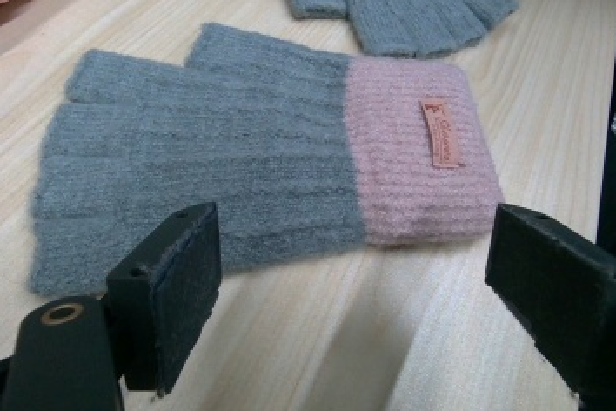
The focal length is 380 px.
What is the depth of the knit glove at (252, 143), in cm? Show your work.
True size ≈ 16.7 cm
Edges: (42, 173), (473, 112)
Apparent size = √((473 - 42)² + (173 - 112)²) = 435 px
Distance = focal length × true size / apparent size = 380 × 16.7 / 435 = 14.6 cm
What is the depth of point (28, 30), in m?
0.154
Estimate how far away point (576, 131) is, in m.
0.183
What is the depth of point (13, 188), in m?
0.123
